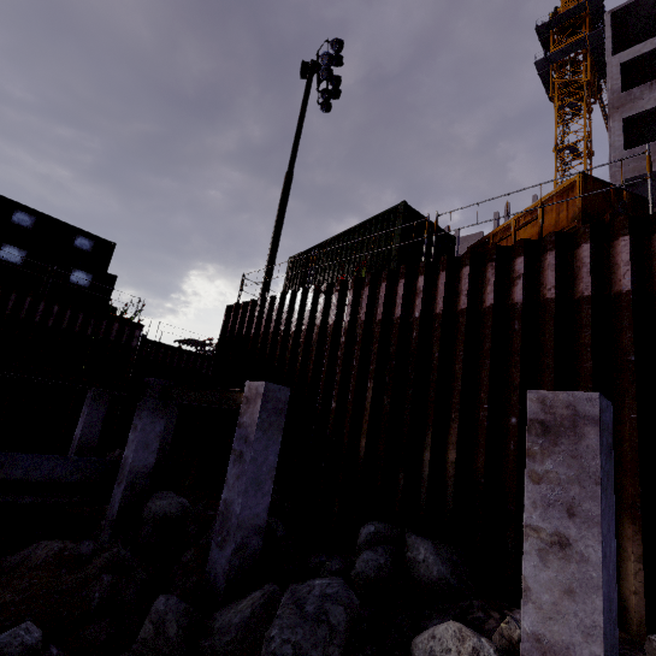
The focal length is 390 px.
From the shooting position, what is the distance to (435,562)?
5474 mm

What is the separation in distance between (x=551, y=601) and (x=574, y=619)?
18 cm

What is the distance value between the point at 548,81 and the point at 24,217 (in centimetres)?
4790

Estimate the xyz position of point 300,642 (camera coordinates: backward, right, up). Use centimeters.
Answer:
(-410, -30, -339)

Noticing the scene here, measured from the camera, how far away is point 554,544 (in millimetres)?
3315

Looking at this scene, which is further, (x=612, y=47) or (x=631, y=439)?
(x=612, y=47)

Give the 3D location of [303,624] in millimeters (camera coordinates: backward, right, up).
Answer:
(-4242, -266, -3306)

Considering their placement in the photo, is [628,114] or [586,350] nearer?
[586,350]

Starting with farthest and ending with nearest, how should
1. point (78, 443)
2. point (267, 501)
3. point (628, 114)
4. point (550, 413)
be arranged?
point (628, 114), point (78, 443), point (267, 501), point (550, 413)

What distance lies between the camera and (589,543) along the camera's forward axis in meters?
3.16

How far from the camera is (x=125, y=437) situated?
73.4ft

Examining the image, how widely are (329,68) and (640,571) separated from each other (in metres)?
18.2

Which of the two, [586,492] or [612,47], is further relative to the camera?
[612,47]

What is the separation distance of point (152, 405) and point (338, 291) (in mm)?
5819

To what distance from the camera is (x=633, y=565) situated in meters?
4.66

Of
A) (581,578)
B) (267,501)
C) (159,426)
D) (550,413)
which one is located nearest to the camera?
(581,578)

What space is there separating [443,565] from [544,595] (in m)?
2.53

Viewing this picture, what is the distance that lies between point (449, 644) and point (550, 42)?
2070 inches

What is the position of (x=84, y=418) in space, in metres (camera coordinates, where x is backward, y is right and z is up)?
(-13.50, -8.48, -3.16)

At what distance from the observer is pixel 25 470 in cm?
989

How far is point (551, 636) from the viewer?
3138 mm

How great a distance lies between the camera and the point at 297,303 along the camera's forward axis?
36.2 feet

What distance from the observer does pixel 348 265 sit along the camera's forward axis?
12.0 metres
